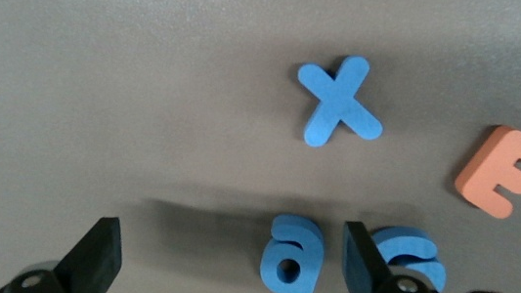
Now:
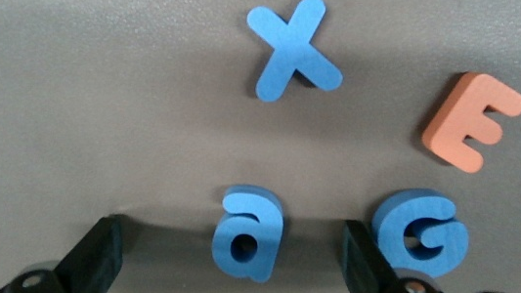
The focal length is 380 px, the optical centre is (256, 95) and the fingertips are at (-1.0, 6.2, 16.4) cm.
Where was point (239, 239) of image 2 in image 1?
[284, 263]
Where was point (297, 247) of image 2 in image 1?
[334, 273]
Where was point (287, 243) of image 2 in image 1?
[326, 269]
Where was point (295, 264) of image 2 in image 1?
[332, 286]
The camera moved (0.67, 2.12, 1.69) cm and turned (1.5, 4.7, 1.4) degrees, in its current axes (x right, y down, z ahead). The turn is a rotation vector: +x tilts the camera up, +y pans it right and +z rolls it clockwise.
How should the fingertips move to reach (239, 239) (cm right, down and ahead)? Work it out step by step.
Match in image 1: (284, 263)
Lens distortion: small
Corrected for the turn = (284, 263) rotated by (-1.5, -4.7, -1.4) degrees = (257, 274)
Parallax in y = 274 - 239 = 35 px
Pixels from centre = 274 - 95 = 179 px
Depth = (focal length × move down - pixels from centre × move ahead) / parallax = (380 × 2.12 - 179 × 1.69) / 35 = (805.6 - 302.51) / 35 = 503.09 / 35 = 14.4 cm
Right of the camera = (x - centre x) × depth / focal length = (239 - 256) × 14.4 / 380 = -0.6 cm
Down from the camera = (y - centre y) × depth / focal length = (239 - 95) × 14.4 / 380 = 5.5 cm
Offset = (right, down, depth) - fingertips = (-0.6, 5.5, 14.4) - (-1.0, 6.2, 16.4) = (0.4, -0.7, -2.0) cm
Between the fingers? yes
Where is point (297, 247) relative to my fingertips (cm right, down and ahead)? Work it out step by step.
Match in image 1: (334, 273)
Lens distortion: small
Corrected for the turn = (334, 273) rotated by (-1.5, -4.7, -1.4) degrees = (307, 281)
Parallax in y = 281 - 247 = 34 px
Pixels from centre = 281 - 95 = 186 px
Depth = (focal length × move down - pixels from centre × move ahead) / parallax = (380 × 2.12 - 186 × 1.69) / 34 = (805.6 - 314.34) / 34 = 491.26 / 34 = 14.4 cm
Right of the camera = (x - centre x) × depth / focal length = (297 - 256) × 14.4 / 380 = 1.6 cm
Down from the camera = (y - centre y) × depth / focal length = (247 - 95) × 14.4 / 380 = 5.8 cm
Offset = (right, down, depth) - fingertips = (1.6, 5.8, 14.4) - (-1.0, 6.2, 16.4) = (2.6, -0.4, -2.0) cm
Between the fingers? maybe
